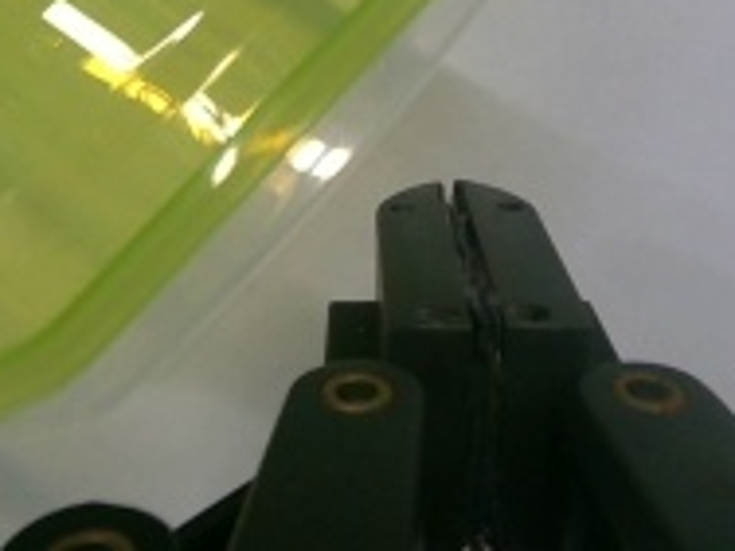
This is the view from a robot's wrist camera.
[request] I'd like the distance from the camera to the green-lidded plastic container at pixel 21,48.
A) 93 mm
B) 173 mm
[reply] B
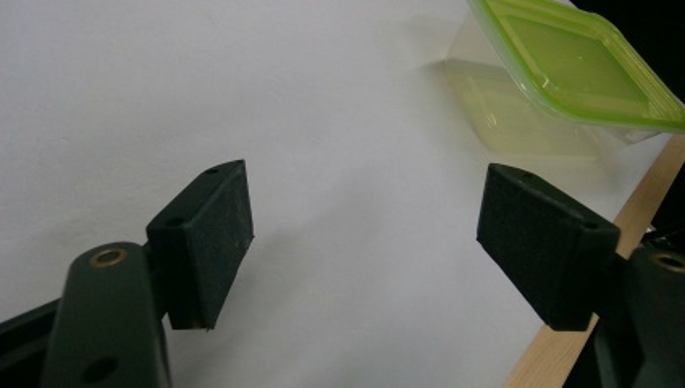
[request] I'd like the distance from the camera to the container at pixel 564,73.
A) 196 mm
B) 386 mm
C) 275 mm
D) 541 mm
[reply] A
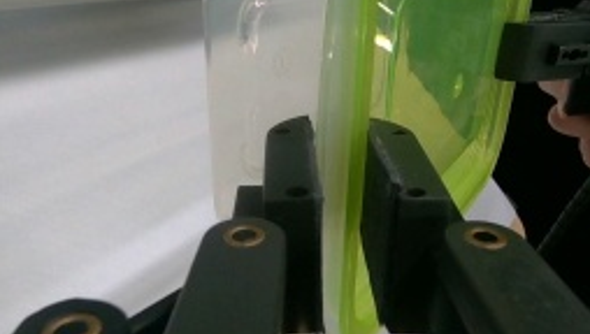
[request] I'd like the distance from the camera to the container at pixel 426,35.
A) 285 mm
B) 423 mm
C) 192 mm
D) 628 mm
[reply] C
